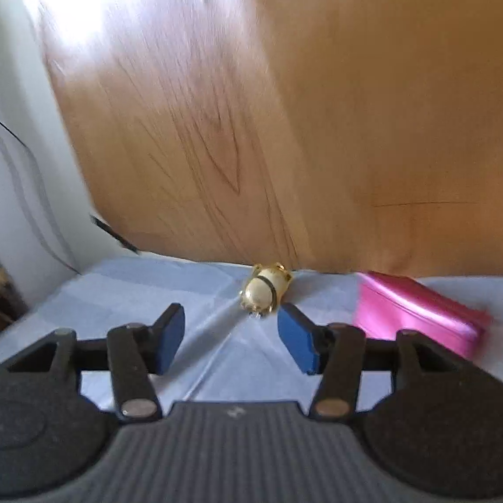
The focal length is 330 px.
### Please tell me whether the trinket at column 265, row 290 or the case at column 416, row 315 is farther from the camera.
the trinket

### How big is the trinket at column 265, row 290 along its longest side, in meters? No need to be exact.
~0.05 m

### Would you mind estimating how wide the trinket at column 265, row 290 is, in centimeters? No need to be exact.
~4 cm

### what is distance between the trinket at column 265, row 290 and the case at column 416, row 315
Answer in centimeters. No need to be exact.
~14 cm

